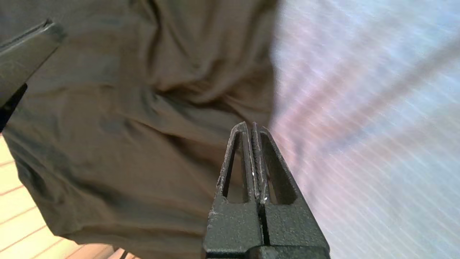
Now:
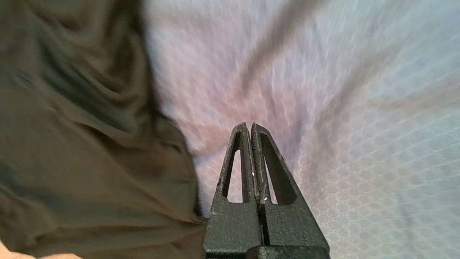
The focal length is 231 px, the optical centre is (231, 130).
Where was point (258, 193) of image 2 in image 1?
on the gripper
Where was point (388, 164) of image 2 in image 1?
out of view
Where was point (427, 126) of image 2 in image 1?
out of view
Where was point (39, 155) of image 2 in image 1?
[104, 153]
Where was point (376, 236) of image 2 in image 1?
out of view
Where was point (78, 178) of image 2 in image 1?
[146, 182]
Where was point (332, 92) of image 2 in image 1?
out of view
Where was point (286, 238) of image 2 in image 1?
on the gripper
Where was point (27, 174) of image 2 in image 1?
[86, 168]
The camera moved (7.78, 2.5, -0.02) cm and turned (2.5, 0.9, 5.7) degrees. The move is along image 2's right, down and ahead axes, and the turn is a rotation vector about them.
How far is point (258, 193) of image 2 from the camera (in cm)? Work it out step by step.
In image 1: it moves with the camera, so can't triangulate
Depth ≈ 8.7 cm
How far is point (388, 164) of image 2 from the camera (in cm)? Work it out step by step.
In image 1: out of view, so can't triangulate
Depth ≈ 13.7 cm
